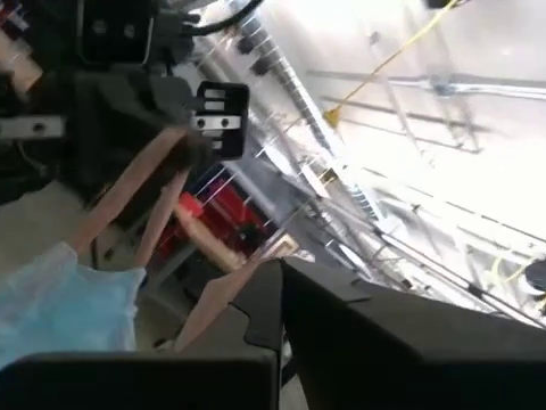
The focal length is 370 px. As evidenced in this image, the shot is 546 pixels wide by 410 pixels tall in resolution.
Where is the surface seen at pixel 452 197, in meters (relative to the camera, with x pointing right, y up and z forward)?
(1.866, 0.078, 4.004)

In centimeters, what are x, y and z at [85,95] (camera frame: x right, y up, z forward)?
(-9.6, 5.6, 18.0)

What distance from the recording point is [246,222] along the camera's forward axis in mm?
4898

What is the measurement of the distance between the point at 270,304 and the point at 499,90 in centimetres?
298.3

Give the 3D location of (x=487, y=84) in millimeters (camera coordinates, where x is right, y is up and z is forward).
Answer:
(1432, 806, 2578)

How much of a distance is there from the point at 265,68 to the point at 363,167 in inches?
71.62

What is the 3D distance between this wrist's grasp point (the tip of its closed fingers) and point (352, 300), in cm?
4.4

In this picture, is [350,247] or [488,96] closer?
[488,96]

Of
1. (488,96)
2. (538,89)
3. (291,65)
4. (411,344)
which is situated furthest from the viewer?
(291,65)

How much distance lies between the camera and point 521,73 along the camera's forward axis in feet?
7.70

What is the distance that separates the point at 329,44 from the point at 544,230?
2518mm

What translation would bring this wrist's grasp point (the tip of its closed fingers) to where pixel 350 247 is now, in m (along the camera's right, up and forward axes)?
(1.151, -0.621, 5.517)

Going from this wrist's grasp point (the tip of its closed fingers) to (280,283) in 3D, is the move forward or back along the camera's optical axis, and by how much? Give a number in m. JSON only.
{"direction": "back", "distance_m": 0.023}

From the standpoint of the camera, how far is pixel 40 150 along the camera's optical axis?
18.4cm

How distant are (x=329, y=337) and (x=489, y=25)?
8.972ft

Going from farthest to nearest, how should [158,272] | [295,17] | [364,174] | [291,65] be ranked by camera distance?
[364,174] → [291,65] → [295,17] → [158,272]

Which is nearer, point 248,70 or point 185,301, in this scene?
point 185,301

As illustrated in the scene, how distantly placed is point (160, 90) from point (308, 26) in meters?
3.78

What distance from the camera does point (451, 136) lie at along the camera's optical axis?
10.927 feet

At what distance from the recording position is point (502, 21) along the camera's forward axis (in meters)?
2.18

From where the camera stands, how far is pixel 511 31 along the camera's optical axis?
2188 mm

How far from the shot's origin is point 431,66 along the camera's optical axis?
2.80m

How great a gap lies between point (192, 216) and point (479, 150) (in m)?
2.63

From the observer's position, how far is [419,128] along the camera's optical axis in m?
3.56

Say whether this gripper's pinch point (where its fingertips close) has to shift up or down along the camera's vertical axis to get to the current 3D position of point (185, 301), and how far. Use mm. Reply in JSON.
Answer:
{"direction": "down", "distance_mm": 909}

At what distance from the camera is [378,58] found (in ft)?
10.37
